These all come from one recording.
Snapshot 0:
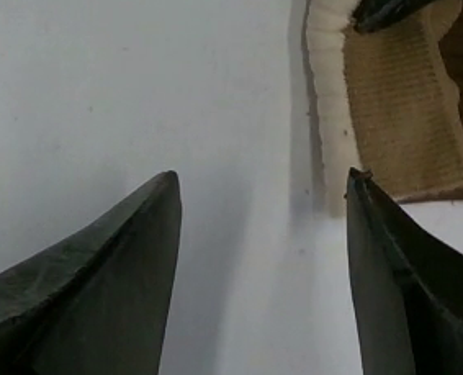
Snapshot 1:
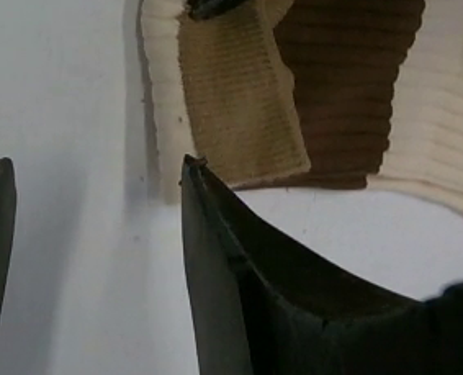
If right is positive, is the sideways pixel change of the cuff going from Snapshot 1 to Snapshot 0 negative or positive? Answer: positive
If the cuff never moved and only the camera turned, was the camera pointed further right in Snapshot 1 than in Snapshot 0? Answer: yes
